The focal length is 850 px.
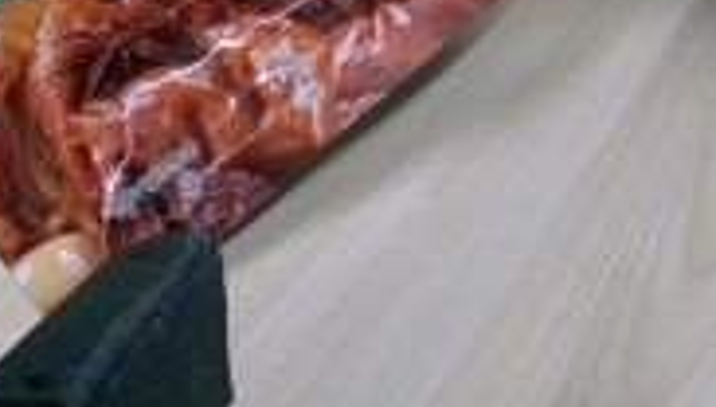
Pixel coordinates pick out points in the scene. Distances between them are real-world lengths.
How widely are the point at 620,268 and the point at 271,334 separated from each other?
0.082 metres

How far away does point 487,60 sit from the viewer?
24.4cm

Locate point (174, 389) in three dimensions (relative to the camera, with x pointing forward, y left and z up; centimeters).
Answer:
(8.4, 1.7, -1.8)

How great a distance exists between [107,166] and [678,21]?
174 mm

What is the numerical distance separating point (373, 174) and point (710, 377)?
9.4 centimetres

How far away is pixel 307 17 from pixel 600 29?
3.75 inches

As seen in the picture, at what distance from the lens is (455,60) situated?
0.801 ft

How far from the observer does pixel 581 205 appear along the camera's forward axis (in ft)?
0.686

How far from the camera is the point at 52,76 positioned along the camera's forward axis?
0.215 meters

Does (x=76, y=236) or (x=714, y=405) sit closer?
(x=714, y=405)

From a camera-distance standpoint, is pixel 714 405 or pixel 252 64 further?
pixel 252 64

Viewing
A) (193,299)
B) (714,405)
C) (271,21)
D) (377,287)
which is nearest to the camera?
(193,299)

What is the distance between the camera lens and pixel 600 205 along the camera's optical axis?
0.209 metres

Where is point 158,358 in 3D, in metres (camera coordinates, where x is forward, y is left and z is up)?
(0.080, 0.018, -0.014)

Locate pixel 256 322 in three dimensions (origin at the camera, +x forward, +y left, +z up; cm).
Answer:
(18.8, 2.2, -2.6)

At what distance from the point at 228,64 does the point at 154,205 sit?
0.127 ft

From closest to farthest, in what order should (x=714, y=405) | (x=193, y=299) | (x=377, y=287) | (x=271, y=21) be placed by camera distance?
(x=193, y=299) → (x=714, y=405) → (x=377, y=287) → (x=271, y=21)

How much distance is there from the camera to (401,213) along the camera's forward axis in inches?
8.18

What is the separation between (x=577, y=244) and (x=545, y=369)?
0.036 m

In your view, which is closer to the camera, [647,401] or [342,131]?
[647,401]

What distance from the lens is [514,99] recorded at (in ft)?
0.767

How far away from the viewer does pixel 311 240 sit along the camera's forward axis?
203mm

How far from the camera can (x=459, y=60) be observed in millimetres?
244
